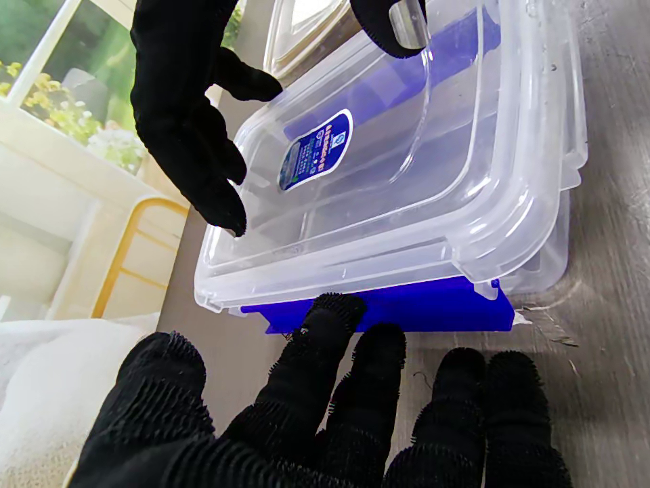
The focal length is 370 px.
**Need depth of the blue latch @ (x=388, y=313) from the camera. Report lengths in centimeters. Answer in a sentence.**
The distance between the lens and the blue latch @ (x=388, y=313) is 14.8 cm.

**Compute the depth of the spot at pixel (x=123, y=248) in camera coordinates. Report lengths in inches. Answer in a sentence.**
The range from the camera to the spot at pixel (x=123, y=248) is 17.6 in.

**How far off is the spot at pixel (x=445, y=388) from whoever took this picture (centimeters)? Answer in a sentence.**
Along the camera's viewing axis, the spot at pixel (x=445, y=388) is 11.9 cm out.

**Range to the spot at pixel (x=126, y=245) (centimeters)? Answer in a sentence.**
The spot at pixel (x=126, y=245) is at a depth of 45.1 cm.

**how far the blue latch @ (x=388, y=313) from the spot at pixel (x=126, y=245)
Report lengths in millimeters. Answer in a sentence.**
Measured in 3D, the distance from the blue latch @ (x=388, y=313) to the spot at pixel (x=126, y=245) is 405 mm.

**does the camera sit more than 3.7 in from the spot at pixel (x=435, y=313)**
yes

